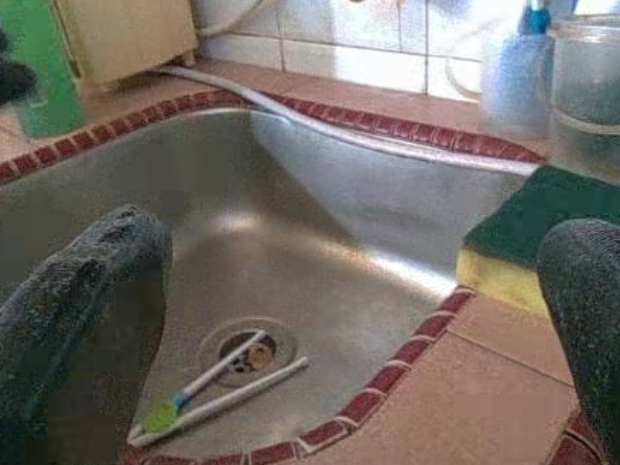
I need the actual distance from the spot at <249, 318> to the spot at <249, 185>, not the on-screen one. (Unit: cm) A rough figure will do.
15 cm
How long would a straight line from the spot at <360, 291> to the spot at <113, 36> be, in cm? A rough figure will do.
37 cm
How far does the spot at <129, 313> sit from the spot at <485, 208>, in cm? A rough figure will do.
37 cm
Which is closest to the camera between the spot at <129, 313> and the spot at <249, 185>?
the spot at <129, 313>
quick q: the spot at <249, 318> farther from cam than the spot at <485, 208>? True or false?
true
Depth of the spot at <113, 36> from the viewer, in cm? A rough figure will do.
59 cm
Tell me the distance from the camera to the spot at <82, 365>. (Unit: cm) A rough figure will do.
7 cm
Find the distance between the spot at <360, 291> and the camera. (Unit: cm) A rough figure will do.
54 cm
